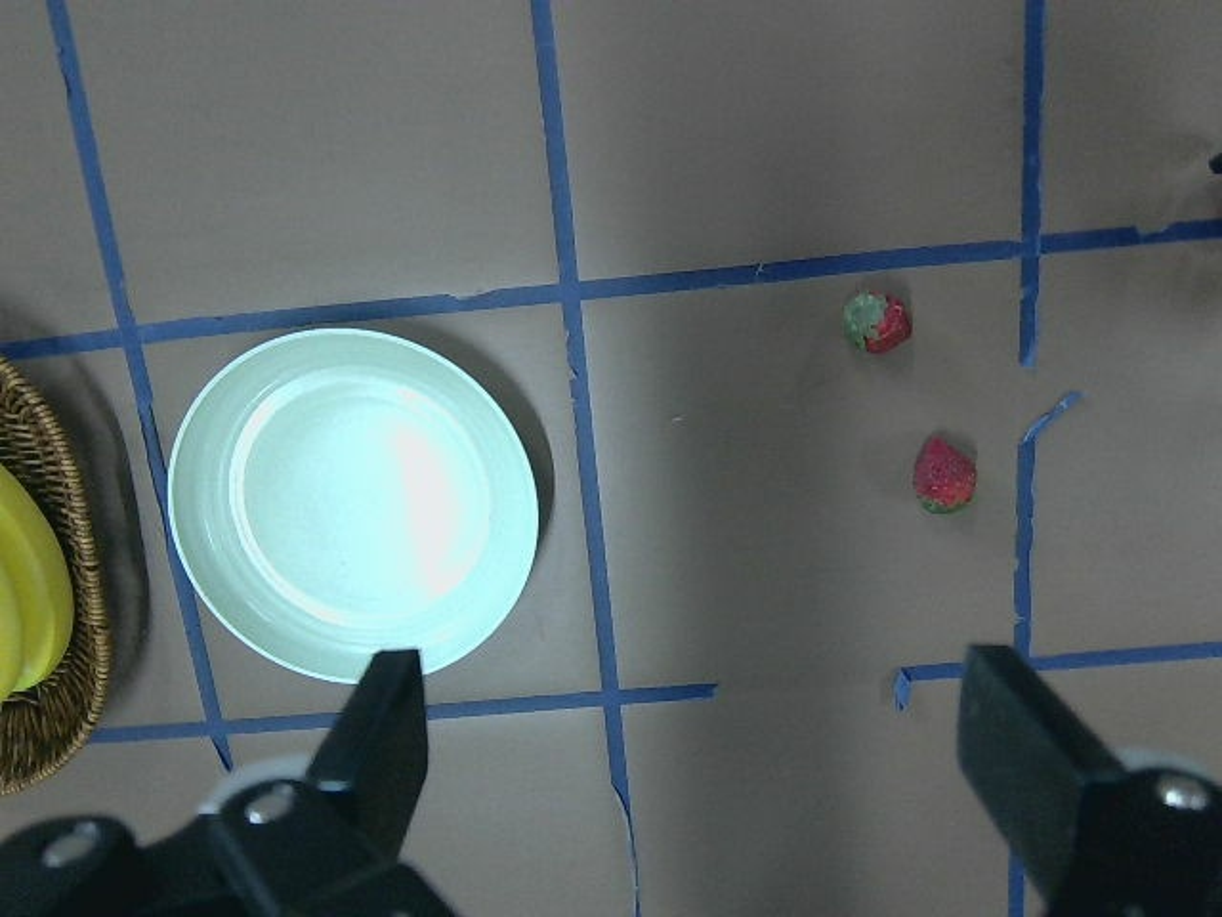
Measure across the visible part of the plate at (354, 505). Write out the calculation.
True size ~ 19.7 cm
Edges: (170, 526), (534, 480)
Apparent size = sqrt((534 - 170)**2 + (526 - 480)**2) = 367 px
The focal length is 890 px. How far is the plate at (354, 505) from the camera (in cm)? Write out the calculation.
Distance from the camera = focal length * true size / apparent size = 890 * 19.7 / 367 = 47.8 cm
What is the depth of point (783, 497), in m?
0.493
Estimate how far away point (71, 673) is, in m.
0.504
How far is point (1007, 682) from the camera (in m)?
0.129
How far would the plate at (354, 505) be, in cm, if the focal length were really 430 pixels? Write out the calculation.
Distance from the camera = focal length * true size / apparent size = 430 * 19.7 / 367 = 23.1 cm
